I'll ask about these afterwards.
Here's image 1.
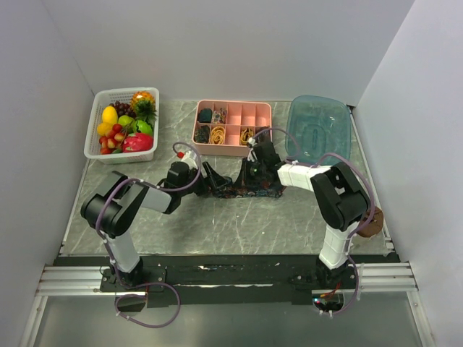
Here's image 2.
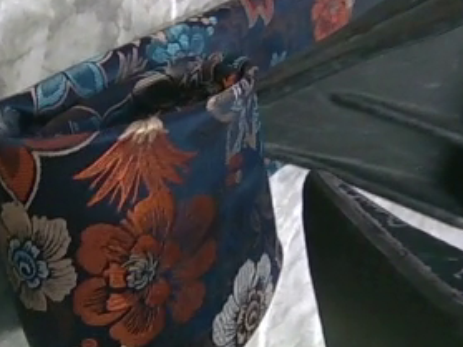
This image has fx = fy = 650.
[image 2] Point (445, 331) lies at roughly 8 cm from the camera.
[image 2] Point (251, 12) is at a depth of 23 cm.
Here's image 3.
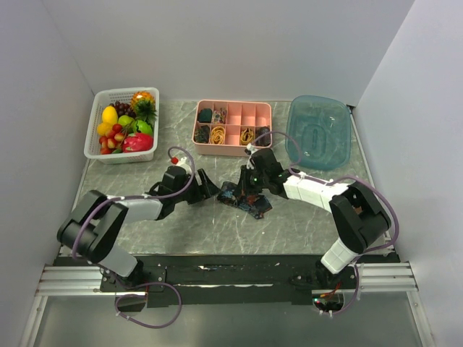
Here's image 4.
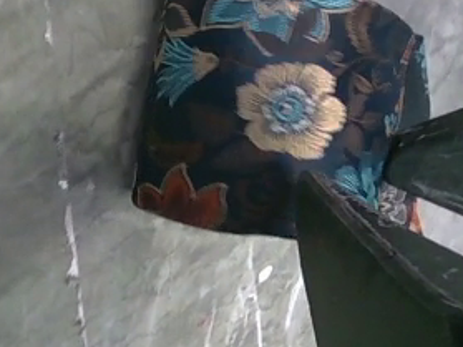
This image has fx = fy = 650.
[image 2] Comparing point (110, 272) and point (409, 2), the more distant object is point (409, 2).
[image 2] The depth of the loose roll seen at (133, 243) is 13 cm.
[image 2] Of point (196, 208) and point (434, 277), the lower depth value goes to point (434, 277).
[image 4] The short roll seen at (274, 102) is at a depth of 17 cm.
